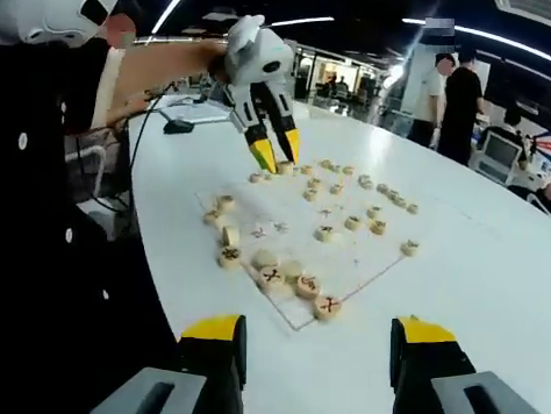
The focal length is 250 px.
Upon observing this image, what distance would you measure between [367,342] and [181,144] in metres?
0.595

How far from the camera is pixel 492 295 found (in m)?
0.226

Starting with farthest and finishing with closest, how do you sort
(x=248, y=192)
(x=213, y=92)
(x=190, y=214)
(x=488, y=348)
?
(x=213, y=92) → (x=248, y=192) → (x=190, y=214) → (x=488, y=348)

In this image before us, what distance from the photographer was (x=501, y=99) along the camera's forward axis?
8.770ft

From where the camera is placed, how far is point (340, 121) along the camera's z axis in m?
1.142

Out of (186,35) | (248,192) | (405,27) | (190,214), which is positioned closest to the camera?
(190,214)

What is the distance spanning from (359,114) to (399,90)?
3.209 ft

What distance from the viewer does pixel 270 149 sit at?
309 mm

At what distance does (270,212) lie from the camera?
1.211 feet

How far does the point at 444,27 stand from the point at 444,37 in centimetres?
42.1

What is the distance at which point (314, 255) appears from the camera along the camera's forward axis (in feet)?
0.967

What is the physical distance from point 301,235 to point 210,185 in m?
0.193

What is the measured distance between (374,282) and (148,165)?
1.563 ft

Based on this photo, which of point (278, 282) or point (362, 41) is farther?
point (362, 41)

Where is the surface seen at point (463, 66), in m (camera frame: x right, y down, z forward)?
(1.520, -1.212, 1.359)

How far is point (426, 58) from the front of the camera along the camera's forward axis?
3418mm

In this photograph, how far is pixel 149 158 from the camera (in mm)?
502

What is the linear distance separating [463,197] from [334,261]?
1.650 feet

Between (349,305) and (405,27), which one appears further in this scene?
(405,27)

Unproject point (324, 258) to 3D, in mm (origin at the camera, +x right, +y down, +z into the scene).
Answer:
(59, 64, 291)

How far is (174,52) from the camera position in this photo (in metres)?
0.289

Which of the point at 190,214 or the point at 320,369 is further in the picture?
the point at 190,214

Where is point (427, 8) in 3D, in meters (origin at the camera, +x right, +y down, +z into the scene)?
(2.299, -3.334, 2.448)
